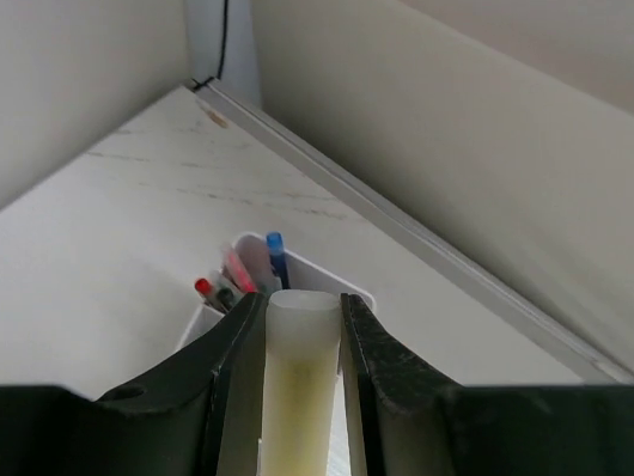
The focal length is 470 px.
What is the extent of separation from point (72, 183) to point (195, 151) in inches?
4.57

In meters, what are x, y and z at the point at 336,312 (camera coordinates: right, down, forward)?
(0.006, 0.024, 0.148)

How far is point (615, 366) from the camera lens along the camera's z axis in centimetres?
45.8

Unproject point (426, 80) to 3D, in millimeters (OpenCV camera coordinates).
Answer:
(96, -138, 412)

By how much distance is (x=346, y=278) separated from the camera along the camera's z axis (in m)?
0.44

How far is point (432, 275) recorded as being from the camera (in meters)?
0.46

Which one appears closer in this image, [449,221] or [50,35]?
[50,35]

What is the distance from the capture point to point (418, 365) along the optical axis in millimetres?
87

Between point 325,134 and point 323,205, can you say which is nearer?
point 323,205

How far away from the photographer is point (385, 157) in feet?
1.68

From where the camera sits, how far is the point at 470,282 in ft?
1.54

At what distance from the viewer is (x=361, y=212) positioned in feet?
1.59

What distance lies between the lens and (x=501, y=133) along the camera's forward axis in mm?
393

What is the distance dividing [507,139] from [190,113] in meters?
0.31

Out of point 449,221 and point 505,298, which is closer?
point 505,298

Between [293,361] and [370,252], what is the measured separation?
316 millimetres

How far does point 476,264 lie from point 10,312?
428 millimetres

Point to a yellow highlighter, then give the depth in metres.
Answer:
(298, 414), 0.153 metres
